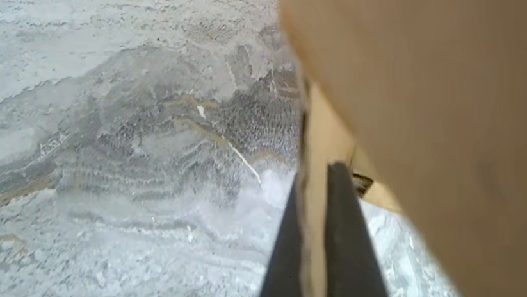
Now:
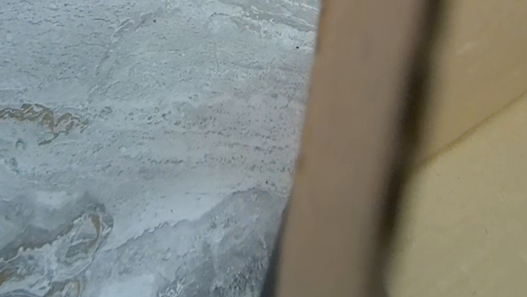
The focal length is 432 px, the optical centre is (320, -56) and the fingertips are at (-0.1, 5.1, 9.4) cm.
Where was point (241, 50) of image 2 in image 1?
out of view
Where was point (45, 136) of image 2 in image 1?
out of view
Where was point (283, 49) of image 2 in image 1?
out of view
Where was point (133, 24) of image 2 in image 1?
out of view
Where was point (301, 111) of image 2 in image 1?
out of view
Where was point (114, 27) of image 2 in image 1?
out of view
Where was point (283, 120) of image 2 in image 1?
out of view
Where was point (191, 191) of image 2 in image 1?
[76, 51]
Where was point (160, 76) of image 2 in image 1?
out of view
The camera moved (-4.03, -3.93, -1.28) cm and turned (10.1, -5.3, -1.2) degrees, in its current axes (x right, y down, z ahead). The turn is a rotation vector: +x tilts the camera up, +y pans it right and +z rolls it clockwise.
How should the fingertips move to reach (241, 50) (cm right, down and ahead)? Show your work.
Match in image 1: out of view, so can't triangulate
Depth by eye ≈ 30.5 cm
Right of the camera ≈ -5.6 cm
Down from the camera ≈ 7.0 cm
Offset = (right, down, depth) - fingertips = (-5.6, 7.0, 30.5) - (-0.1, 5.1, 9.4) = (-5.5, 1.9, 21.1) cm
Would closing now pinch that exact spot? no
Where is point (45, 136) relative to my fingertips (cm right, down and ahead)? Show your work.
Match in image 1: out of view, so can't triangulate
Depth by eye ≈ 26.1 cm
Right of the camera ≈ -16.6 cm
Down from the camera ≈ 10.8 cm
Offset = (right, down, depth) - fingertips = (-16.6, 10.8, 26.1) - (-0.1, 5.1, 9.4) = (-16.5, 5.7, 16.7) cm
Would closing now pinch that exact spot? no
